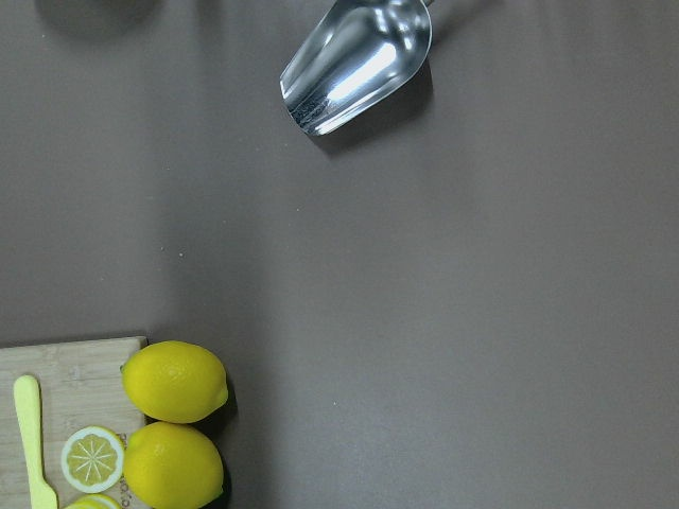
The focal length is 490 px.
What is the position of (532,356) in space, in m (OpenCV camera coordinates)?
(0.171, 0.093, 0.438)

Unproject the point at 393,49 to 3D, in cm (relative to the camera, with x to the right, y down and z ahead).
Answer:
(4.7, -18.2, 43.7)

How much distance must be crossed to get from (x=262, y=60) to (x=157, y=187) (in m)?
0.157

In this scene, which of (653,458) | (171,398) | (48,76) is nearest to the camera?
(171,398)

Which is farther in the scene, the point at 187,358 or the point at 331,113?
the point at 331,113

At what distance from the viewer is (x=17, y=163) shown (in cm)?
47.9

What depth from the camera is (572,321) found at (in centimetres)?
43.7

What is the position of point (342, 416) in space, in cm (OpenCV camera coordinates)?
(0.1, 14.8, 44.5)

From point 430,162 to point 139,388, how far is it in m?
0.319

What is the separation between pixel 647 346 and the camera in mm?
432

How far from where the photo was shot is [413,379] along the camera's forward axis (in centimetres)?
44.3

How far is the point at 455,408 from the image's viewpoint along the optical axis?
439mm

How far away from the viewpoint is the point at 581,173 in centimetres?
44.4

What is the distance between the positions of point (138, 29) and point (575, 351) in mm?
512

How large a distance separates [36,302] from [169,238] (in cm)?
14.3

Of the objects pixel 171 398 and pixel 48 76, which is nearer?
pixel 171 398

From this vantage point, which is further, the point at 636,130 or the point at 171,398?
the point at 636,130

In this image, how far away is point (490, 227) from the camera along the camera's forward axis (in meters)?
0.446

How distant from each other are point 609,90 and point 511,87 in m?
0.088

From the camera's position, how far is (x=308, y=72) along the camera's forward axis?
1.452 feet

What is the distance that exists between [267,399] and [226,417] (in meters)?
0.042

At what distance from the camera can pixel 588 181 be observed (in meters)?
0.443

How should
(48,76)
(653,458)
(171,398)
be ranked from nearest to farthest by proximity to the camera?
(171,398)
(653,458)
(48,76)
